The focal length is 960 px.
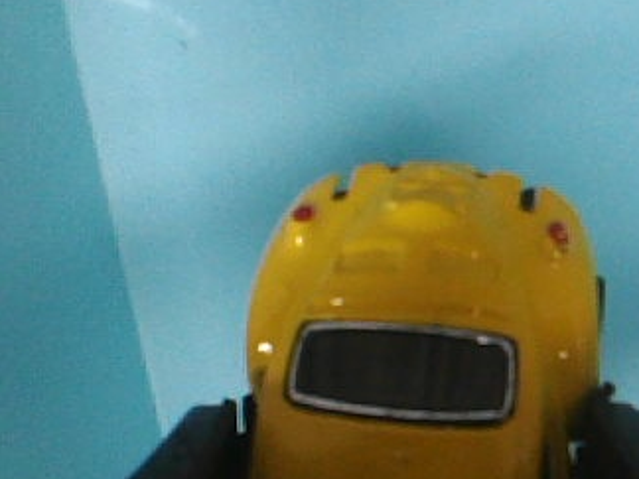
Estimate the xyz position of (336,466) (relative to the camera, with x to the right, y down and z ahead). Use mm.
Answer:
(2, 25, 107)

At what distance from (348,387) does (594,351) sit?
0.034 m

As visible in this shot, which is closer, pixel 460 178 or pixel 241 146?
pixel 460 178

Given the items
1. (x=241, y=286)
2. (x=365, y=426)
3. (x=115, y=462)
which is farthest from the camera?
(x=241, y=286)

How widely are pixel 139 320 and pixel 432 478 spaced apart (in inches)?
6.57

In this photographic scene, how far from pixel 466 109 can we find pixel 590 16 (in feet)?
0.122

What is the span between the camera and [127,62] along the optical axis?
10.47 inches

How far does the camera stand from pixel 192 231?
25.9 centimetres

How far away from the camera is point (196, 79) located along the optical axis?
0.260m

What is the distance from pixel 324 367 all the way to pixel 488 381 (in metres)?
0.019

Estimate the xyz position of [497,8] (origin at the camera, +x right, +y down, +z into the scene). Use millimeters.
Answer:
(44, -57, 238)

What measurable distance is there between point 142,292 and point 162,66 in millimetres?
60

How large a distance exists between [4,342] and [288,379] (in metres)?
0.116

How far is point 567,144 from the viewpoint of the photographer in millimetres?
232

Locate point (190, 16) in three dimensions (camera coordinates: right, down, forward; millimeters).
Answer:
(-34, -59, 261)

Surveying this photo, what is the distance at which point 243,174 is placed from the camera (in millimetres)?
255

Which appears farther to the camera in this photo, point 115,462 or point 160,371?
point 160,371

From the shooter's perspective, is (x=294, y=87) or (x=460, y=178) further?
(x=294, y=87)

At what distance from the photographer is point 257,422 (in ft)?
0.372

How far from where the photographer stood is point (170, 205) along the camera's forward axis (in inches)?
10.26

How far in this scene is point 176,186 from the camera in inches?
10.25

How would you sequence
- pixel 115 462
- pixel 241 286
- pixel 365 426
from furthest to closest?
pixel 241 286
pixel 115 462
pixel 365 426

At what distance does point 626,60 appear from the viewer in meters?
0.228
